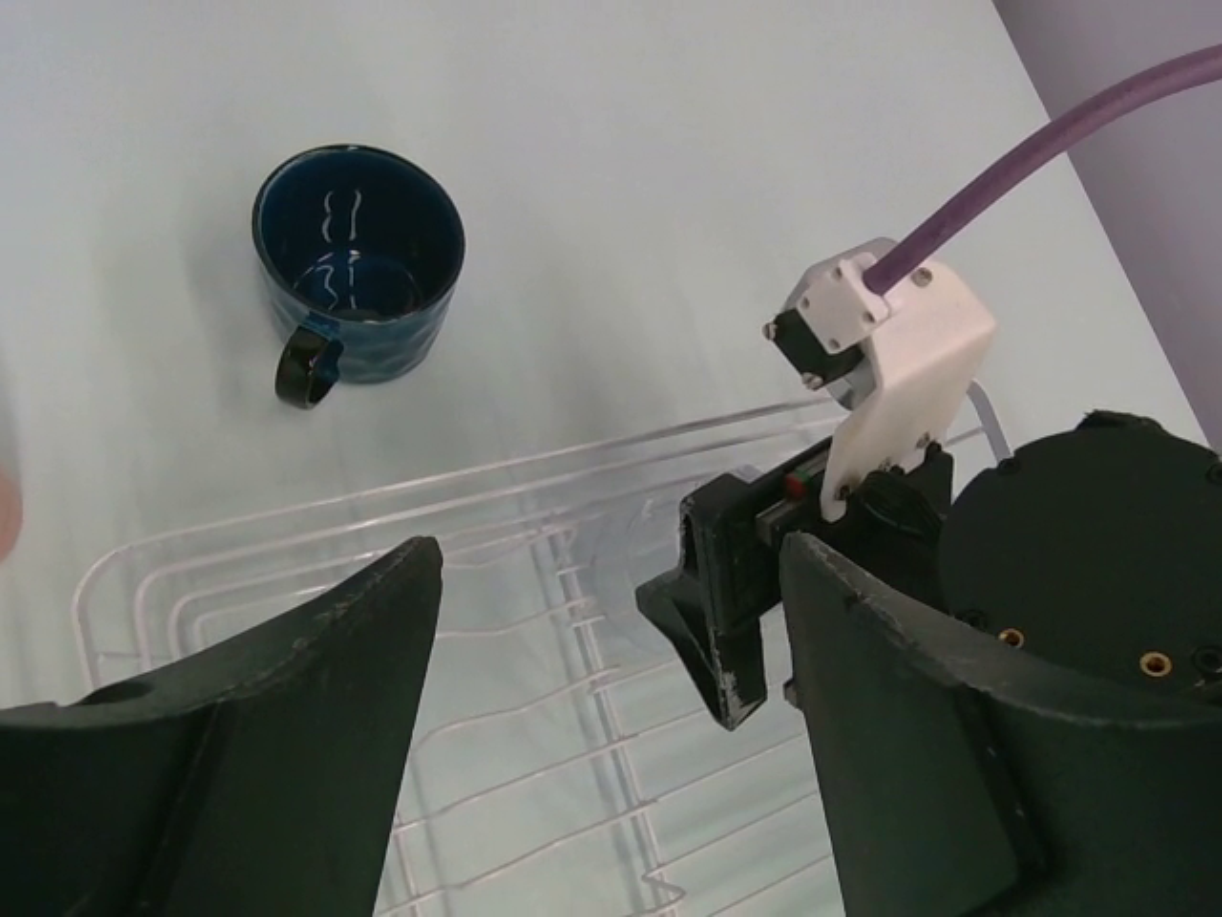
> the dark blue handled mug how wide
It's about 8.4cm across.
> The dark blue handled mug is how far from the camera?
37.7cm from the camera.
